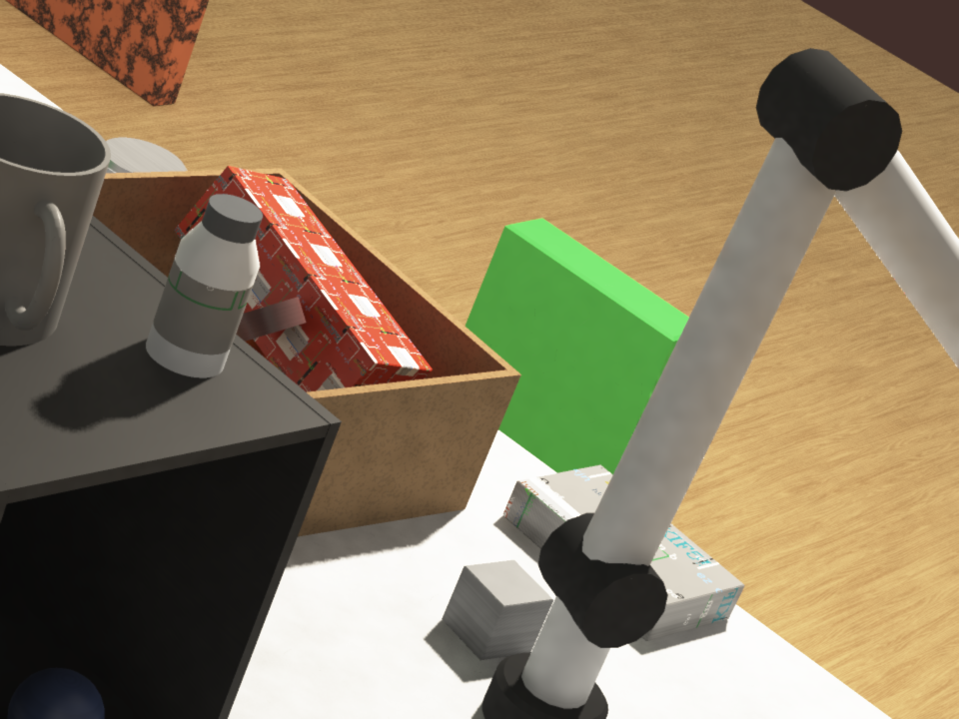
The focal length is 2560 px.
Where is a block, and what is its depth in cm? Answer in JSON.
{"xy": [496, 609], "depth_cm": 171.8}
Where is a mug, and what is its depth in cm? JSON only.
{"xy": [43, 211], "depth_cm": 129.8}
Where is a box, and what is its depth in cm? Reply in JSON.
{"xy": [325, 290], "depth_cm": 183.0}
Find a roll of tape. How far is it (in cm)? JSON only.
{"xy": [271, 319], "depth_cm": 178.7}
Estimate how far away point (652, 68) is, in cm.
578.9
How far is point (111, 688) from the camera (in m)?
1.544
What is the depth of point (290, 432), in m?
1.375
